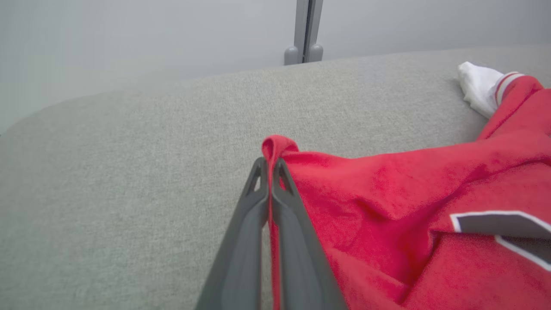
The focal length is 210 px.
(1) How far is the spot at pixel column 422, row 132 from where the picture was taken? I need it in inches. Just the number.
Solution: 7.9
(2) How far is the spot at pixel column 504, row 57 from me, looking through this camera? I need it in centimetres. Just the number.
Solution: 30.7
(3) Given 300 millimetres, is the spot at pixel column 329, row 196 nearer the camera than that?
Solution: Yes
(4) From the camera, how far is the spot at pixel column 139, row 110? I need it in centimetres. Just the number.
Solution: 25.0
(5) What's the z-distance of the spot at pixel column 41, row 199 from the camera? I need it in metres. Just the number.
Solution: 0.177
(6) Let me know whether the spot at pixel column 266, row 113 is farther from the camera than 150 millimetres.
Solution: Yes
